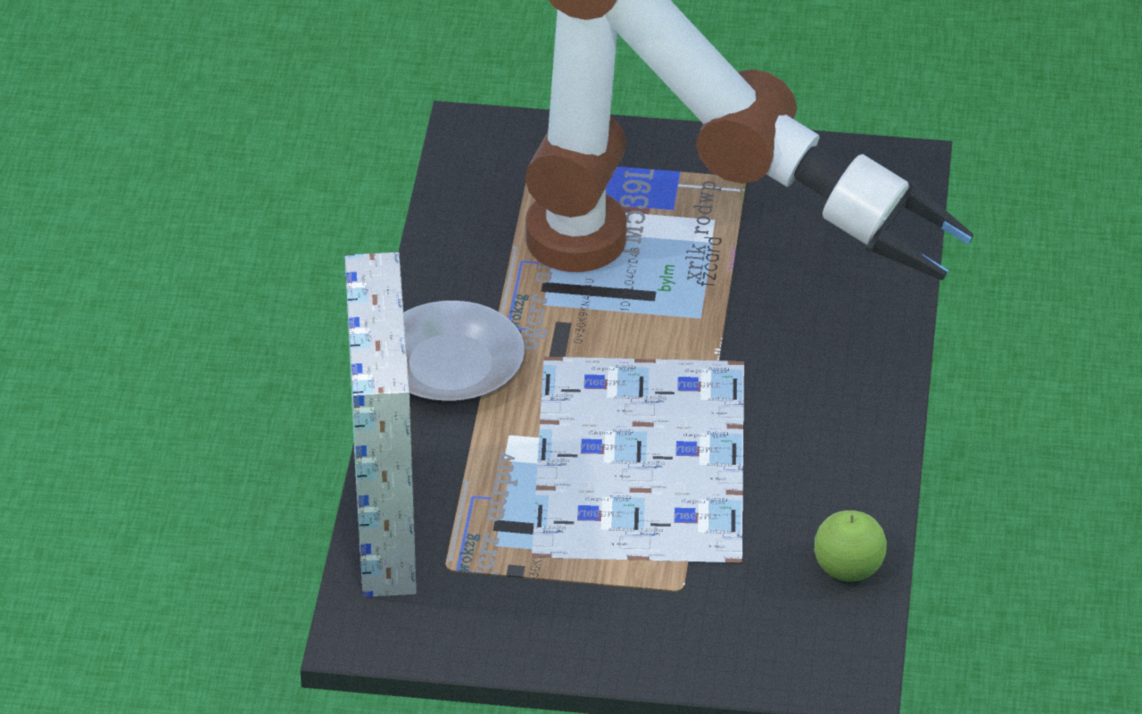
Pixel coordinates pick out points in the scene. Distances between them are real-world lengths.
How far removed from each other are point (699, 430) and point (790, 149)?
1.020ft

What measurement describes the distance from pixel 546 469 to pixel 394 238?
173.8cm

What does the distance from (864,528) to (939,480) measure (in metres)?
1.50

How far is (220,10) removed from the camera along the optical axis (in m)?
6.50

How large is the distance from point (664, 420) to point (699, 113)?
32.3 centimetres

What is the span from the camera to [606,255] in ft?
15.20

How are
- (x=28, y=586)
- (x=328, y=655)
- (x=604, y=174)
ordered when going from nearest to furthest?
1. (x=328, y=655)
2. (x=604, y=174)
3. (x=28, y=586)

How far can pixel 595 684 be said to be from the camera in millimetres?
4195

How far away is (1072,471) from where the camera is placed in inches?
226.91

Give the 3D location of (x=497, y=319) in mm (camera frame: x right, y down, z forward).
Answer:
(-78, -39, 4555)

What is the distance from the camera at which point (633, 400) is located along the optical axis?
176.78 inches

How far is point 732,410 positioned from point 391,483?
1.504 feet

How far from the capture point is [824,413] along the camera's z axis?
4478 mm

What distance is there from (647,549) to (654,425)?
18.1 centimetres

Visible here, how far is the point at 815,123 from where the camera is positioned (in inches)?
248.14

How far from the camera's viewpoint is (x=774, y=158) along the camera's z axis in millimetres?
4510

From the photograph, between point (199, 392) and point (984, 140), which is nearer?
point (199, 392)

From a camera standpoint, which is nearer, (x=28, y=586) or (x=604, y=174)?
(x=604, y=174)

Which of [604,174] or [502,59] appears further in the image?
[502,59]

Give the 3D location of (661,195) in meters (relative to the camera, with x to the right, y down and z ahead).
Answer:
(0.099, -0.177, 4.733)

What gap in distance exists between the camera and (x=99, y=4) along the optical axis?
651.3 cm

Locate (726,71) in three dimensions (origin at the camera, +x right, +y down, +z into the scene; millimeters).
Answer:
(162, -296, 4487)

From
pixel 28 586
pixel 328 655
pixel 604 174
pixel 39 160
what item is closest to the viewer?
pixel 328 655
